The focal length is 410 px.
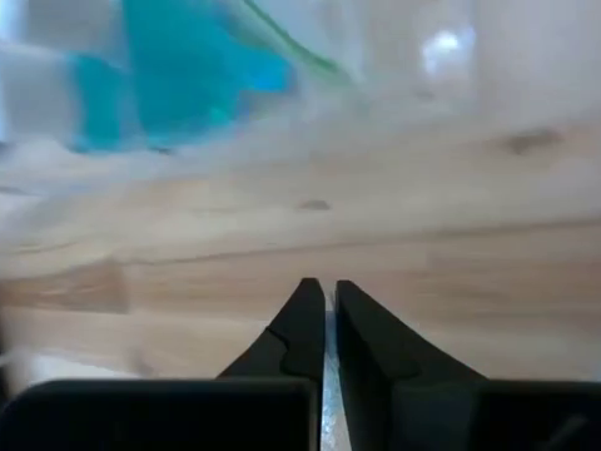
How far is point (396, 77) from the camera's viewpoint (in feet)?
0.433

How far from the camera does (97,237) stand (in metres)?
0.260

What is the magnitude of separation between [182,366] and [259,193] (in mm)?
124

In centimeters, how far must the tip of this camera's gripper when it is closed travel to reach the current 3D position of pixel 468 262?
5.1

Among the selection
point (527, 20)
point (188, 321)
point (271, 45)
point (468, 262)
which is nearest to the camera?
point (527, 20)

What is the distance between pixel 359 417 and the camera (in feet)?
0.248

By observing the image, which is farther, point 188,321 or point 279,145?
point 188,321

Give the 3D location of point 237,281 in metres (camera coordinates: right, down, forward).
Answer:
(-0.030, 0.027, 0.193)

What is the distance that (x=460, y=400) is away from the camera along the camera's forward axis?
39 millimetres

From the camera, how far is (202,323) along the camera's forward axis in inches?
8.46

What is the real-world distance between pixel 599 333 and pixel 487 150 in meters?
0.060

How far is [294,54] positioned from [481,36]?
0.065 m

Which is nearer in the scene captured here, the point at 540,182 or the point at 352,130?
the point at 540,182

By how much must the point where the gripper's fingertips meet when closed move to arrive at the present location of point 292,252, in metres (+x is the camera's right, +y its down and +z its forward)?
(-0.011, -0.007, 0.061)

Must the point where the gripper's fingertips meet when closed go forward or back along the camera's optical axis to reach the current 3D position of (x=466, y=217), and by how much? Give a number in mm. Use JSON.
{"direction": "forward", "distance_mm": 19}

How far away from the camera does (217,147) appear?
183 mm

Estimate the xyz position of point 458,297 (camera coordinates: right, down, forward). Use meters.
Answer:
(0.052, 0.024, 0.135)

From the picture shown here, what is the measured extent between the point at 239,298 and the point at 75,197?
0.493ft

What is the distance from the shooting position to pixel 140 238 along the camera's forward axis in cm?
23.2

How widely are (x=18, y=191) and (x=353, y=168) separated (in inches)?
11.77

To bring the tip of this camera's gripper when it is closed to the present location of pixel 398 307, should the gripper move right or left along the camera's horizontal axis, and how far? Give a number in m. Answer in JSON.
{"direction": "right", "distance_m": 0.028}

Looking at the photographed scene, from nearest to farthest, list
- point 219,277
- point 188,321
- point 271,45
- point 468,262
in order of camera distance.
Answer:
point 468,262, point 271,45, point 219,277, point 188,321

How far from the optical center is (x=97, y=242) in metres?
0.261

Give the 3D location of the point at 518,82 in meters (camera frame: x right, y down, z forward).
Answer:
(0.060, -0.040, 0.113)

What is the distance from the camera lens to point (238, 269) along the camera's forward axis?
191 millimetres

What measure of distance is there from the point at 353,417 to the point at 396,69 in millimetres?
104

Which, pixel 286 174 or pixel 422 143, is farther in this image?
pixel 286 174
